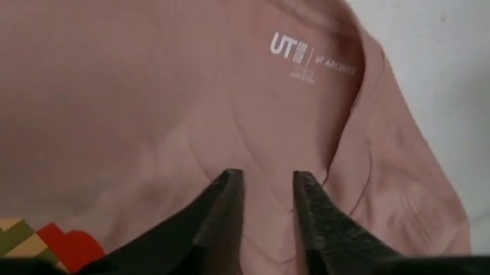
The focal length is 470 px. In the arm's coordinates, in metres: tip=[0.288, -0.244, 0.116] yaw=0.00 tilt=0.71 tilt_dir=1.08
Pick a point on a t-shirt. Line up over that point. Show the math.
T-shirt: pixel (117, 42)
Spot straight below the gripper: (221, 131)
Offset right in the picture ≈ -0.038 m
Offset up in the picture ≈ 0.040 m
Picture right, in the arm's axes = (cos(yaw), sin(yaw)) = (cos(0.00), sin(0.00)) = (1.000, 0.000)
Picture up, in the arm's axes = (-sin(yaw), cos(yaw)) = (0.000, 1.000)
Move = offset right × picture right + offset up × picture up = -0.038 × (1.000, 0.000) + 0.040 × (0.000, 1.000) = (-0.038, 0.040) m
Goal = tip + move = (0.288, -0.244) + (-0.038, 0.040) = (0.250, -0.204) m
Length of the move = √((-0.038)² + 0.040²) = 0.055 m
Lined up before moving (within 0.02 m)? 0.055 ≥ 0.02, so no
